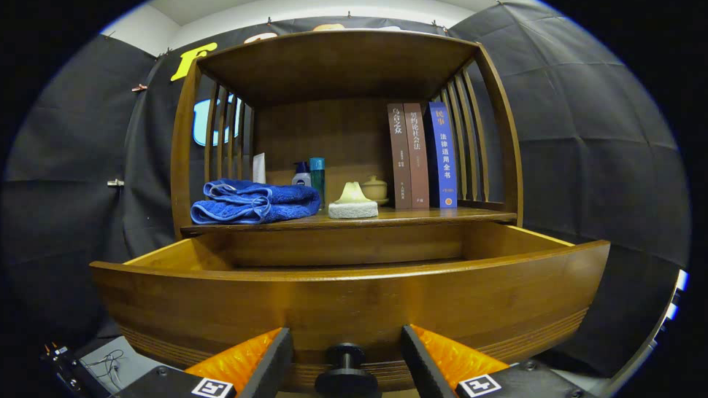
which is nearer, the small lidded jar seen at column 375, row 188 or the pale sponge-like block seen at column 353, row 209 The pale sponge-like block.
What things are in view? Blue towel, books, bottles, small lidded pot, pale block, wooden shelf, drawer, gripper fingers
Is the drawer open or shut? The drawer is open.
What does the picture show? A gripper faces a wooden shelf unit with a drawer below, set against dark cloth.
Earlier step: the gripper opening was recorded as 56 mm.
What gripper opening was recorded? 56 mm
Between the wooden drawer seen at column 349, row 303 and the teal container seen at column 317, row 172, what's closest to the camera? The wooden drawer.
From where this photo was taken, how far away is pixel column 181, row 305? 12.3 centimetres.
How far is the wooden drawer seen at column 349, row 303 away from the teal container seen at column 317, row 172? 46.7 centimetres.
